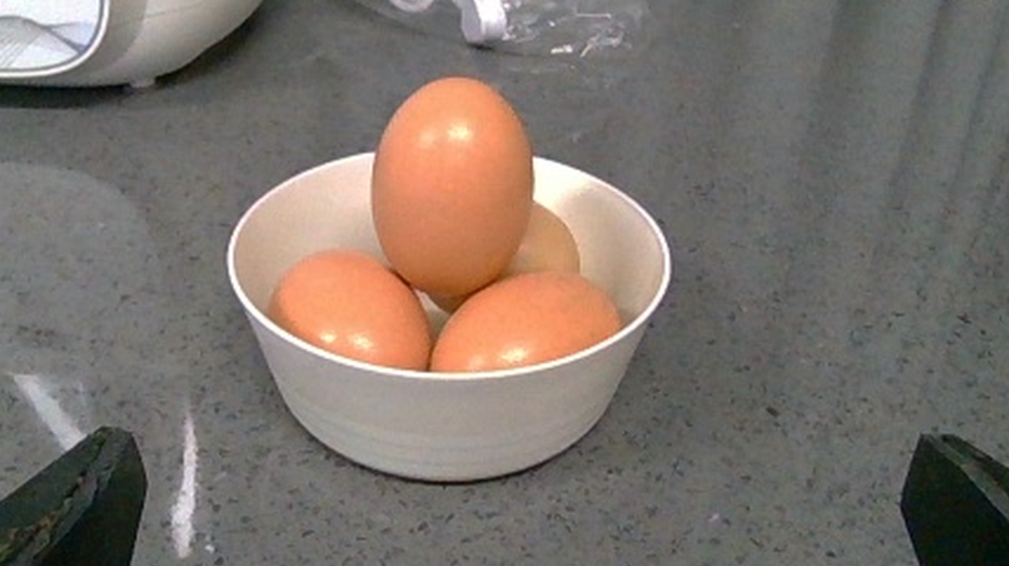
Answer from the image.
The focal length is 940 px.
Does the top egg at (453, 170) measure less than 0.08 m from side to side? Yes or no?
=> Yes
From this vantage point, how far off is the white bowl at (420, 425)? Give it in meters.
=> Around 0.218 m
